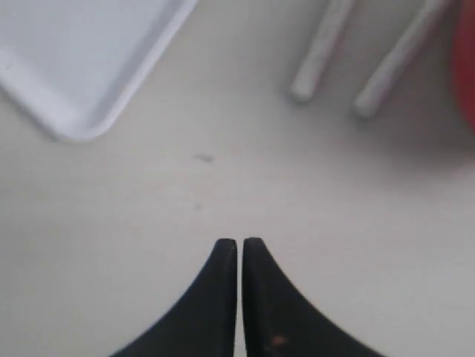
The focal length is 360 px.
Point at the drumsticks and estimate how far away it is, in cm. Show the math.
Position in the image: (323, 44)
Edges: (310, 42), (331, 52)
Span in the image = √((331 − 310)² + (52 − 42)²) = 23 px
Actual span ≈ 1.4 cm
Distance = focal length × actual span / span in the image = 360 × 1.4 / 23 = 21.9 cm
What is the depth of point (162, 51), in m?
0.24
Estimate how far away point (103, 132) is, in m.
0.25
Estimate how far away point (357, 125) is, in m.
0.23
